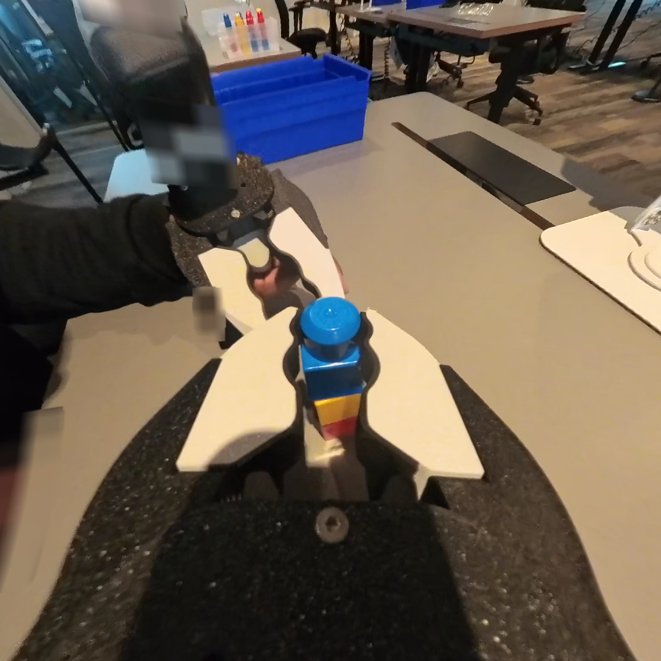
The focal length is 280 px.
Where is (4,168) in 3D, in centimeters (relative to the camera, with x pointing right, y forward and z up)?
(-47.3, 40.3, 23.6)

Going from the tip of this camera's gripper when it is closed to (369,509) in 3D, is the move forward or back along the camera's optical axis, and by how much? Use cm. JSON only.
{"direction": "back", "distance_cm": 9.2}

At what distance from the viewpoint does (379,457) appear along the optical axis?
0.07 m

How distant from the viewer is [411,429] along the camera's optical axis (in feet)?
0.23

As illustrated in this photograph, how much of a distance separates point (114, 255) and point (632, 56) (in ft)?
19.14

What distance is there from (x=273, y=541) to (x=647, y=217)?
488mm

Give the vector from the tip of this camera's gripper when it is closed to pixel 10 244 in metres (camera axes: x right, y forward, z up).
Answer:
(-0.315, 0.131, 0.074)

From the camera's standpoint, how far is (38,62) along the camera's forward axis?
3079 mm

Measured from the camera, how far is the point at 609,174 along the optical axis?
187.1 centimetres

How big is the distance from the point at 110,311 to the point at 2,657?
0.27 metres

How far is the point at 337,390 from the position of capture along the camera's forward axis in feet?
0.48

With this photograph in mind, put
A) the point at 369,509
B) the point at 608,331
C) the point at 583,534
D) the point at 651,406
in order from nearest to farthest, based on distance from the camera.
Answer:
the point at 369,509
the point at 583,534
the point at 651,406
the point at 608,331

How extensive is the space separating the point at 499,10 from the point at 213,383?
126.96 inches

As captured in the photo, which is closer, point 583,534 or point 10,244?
point 583,534

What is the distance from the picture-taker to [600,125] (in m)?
2.33

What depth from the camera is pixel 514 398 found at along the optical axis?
230mm

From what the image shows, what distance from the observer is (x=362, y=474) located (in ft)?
0.67

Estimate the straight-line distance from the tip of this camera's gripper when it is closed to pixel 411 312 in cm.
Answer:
17.2

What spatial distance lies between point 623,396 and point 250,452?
30.3cm

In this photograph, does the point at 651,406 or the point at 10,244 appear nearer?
the point at 651,406

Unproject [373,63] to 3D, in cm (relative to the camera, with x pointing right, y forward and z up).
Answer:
(60.1, 386.1, 371.2)

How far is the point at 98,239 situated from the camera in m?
0.28

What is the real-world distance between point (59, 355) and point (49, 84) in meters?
5.07

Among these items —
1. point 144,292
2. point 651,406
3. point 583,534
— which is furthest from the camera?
point 144,292

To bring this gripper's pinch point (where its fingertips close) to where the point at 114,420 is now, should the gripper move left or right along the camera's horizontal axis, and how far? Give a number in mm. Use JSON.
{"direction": "left", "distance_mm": 188}

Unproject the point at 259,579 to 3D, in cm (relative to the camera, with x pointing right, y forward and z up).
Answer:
(-1.1, 4.2, -3.8)

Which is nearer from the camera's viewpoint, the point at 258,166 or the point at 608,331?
the point at 258,166
